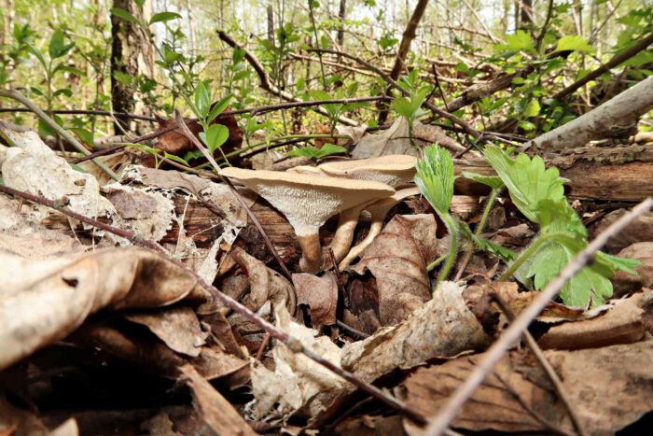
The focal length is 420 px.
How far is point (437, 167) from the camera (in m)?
0.111
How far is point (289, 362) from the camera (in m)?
0.088
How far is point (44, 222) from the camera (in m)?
0.117
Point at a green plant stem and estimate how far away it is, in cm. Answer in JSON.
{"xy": [479, 231], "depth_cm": 12.2}
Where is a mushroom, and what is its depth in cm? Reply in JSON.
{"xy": [308, 203], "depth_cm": 13.1}
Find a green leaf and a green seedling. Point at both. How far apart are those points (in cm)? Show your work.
Green leaf: at (526, 179), depth ~ 10.1 cm
Green seedling: at (553, 232), depth ~ 9.6 cm
Offset in the image plane ~ 1.3 cm
Depth offset = 10.1 - 9.6 = 0.5 cm
Total distance = sqrt(offset in the image plane**2 + depth offset**2) = sqrt(1.3**2 + 0.5**2) = 1.4 cm
